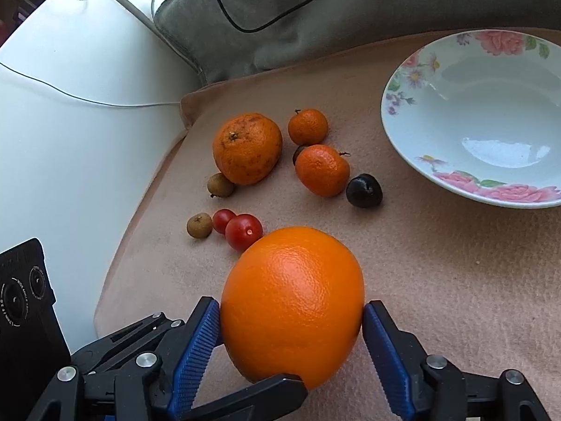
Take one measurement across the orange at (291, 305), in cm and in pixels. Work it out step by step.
Real size ≈ 5.7 cm
Opposite edges: (222, 297), (361, 314)
Size in the image = √((361 − 222)² + (314 − 297)²) = 140 px
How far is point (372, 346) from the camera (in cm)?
10.1
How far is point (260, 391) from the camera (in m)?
0.085
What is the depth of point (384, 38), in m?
0.242
